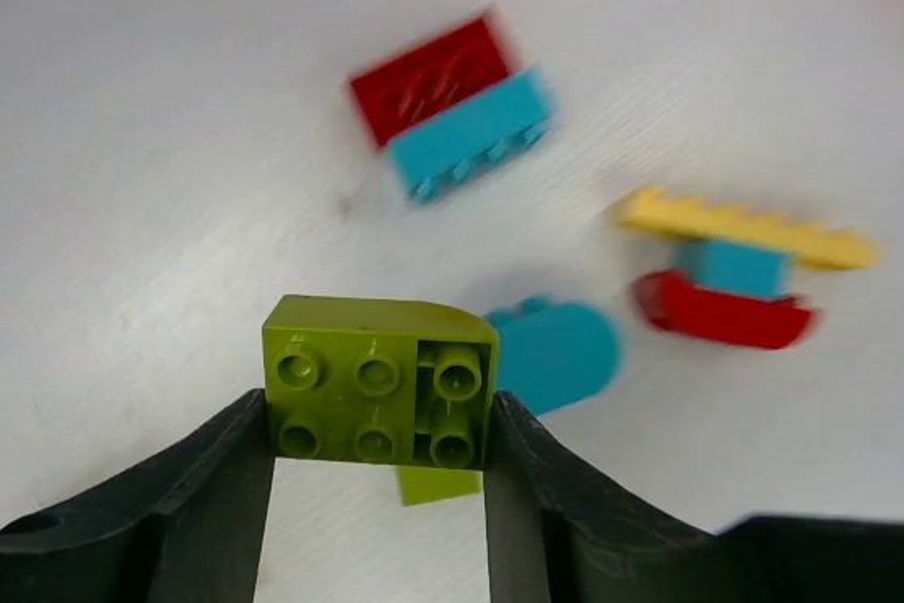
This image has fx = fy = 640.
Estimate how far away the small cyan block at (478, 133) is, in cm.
22.6
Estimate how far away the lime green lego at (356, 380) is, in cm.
12.8
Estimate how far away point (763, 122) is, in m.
0.255
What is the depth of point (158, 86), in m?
0.255
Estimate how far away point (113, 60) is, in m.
0.254
